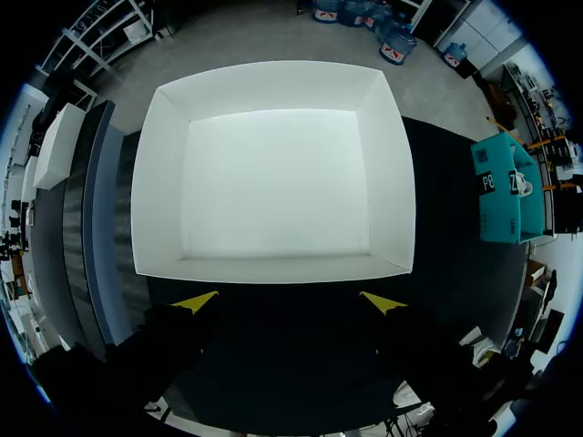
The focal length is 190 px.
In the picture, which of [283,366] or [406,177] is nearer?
[406,177]

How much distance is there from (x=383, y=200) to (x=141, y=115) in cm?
56.6

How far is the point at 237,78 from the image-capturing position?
0.241 meters

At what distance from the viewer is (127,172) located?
0.347 metres

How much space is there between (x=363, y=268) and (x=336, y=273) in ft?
0.147

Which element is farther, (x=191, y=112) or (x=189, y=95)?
(x=191, y=112)

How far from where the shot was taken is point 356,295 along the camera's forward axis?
346 mm

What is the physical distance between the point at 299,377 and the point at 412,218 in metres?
0.412

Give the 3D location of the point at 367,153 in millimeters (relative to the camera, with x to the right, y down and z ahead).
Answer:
(147, -133, 327)

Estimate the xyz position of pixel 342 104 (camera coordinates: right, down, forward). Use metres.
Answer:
(0.105, -0.240, 0.324)

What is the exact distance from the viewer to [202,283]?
1.136 feet

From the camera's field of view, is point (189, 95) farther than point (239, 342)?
No

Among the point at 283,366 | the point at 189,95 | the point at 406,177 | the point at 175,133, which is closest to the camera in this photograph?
the point at 406,177

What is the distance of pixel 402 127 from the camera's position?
0.206m

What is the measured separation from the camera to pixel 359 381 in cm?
34.5

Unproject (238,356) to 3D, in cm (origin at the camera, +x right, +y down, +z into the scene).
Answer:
(-11.5, 29.7, 34.4)

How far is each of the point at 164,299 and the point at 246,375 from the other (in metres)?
0.258

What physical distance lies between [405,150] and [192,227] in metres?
0.384

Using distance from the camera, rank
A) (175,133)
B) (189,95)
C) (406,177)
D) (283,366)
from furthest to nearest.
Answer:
(283,366)
(175,133)
(189,95)
(406,177)

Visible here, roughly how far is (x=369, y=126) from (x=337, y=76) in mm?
110

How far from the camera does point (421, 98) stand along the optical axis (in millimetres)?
302

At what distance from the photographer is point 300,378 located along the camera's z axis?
1.127 feet

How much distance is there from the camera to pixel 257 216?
0.345 metres
